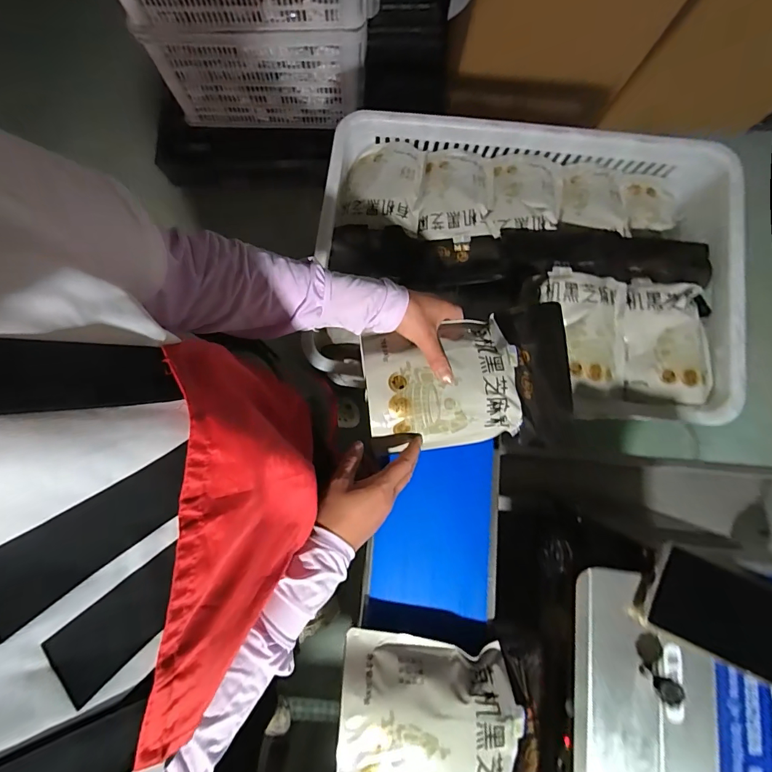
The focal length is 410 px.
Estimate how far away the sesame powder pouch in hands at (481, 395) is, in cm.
48.6
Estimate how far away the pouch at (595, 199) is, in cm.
66.1
